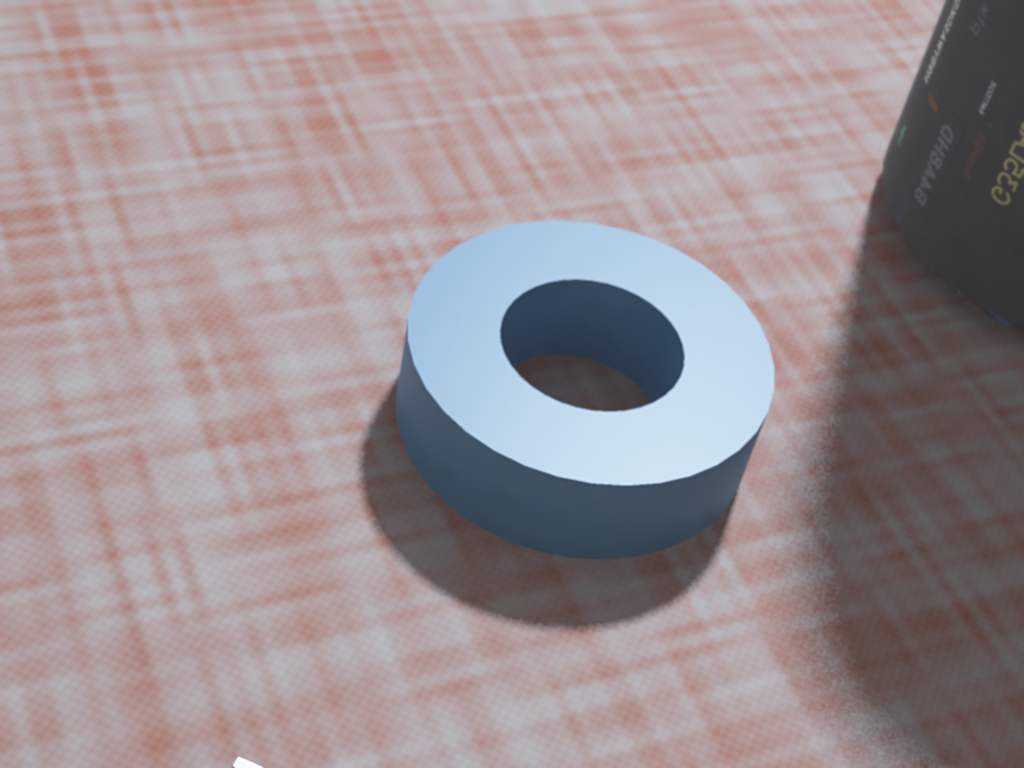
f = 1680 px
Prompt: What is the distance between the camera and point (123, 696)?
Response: About 245 millimeters.

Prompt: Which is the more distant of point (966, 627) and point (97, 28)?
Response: point (97, 28)

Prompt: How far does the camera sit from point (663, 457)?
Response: The depth is 269 millimeters.

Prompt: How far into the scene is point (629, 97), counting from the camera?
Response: Maybe 369 millimeters.

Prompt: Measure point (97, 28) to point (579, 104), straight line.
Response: roughly 104 millimeters

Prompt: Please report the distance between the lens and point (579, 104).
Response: Roughly 365 millimeters from the viewpoint.

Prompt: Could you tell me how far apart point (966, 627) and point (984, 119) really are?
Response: roughly 96 millimeters

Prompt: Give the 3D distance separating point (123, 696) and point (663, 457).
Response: Somewhere around 91 millimeters.

